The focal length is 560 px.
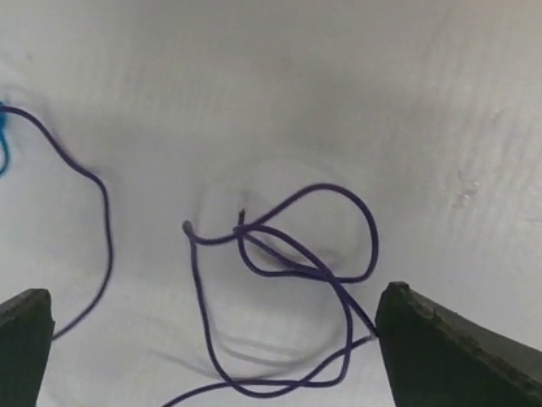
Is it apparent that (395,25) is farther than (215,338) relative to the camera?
No

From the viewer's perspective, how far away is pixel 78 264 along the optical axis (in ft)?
0.615

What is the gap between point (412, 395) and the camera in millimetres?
127

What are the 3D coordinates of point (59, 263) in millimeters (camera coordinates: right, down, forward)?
(-75, 20, 188)

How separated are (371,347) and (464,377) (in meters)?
0.087

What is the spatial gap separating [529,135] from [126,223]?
4.95 inches

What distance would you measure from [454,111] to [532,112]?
21 millimetres

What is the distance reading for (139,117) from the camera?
17.6 cm

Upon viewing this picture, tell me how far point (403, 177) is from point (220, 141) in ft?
0.187

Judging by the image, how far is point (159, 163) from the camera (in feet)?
0.586

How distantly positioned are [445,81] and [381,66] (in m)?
0.019

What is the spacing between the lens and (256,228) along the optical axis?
0.593ft

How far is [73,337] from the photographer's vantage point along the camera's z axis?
19.3cm

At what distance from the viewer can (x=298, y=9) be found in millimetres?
167

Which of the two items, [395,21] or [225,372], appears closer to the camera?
[395,21]

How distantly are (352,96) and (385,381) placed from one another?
93 mm

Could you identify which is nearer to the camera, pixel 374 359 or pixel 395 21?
pixel 395 21

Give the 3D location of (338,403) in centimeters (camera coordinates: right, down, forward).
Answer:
(2.2, 6.8, 19.1)

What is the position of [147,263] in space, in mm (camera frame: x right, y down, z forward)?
(-43, 20, 186)

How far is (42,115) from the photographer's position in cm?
17.8

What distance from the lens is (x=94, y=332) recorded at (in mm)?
192
